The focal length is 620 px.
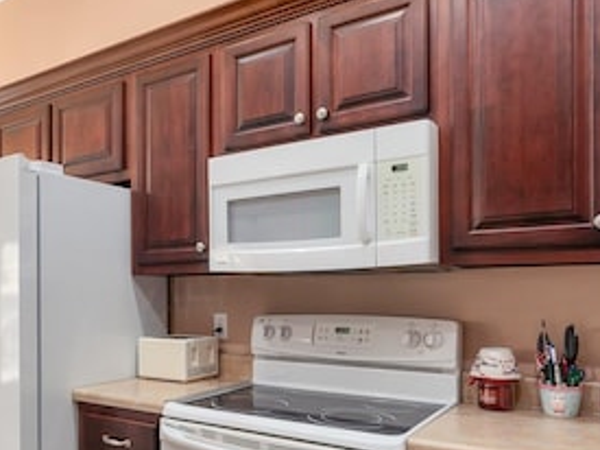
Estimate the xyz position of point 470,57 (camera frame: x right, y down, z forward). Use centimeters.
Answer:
(45, -45, 196)

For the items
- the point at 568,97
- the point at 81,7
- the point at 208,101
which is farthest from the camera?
the point at 81,7

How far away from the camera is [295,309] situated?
2486 millimetres

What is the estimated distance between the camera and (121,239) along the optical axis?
2.43 metres

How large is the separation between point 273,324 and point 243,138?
0.71m

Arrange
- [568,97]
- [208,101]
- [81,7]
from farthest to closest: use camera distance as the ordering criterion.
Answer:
[81,7], [208,101], [568,97]

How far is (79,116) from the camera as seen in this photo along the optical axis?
2.72 meters

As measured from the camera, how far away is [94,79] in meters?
2.68

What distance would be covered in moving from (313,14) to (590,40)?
2.68 ft

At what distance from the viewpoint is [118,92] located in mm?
2600

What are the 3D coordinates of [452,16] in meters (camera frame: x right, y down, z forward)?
(0.40, -0.58, 1.99)

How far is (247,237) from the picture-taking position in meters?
2.18

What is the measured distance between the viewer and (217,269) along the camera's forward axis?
2.22 meters

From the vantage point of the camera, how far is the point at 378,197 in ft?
6.36

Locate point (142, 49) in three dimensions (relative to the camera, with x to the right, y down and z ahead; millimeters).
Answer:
(-648, -700, 2529)

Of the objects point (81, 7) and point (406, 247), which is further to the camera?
point (81, 7)

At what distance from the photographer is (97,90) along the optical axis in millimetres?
2673

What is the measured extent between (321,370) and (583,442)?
0.90 meters

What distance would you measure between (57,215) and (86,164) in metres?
0.56

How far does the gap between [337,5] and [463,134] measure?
616mm

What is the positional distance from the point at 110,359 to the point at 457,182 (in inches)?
55.1

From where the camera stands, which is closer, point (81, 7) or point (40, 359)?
point (40, 359)
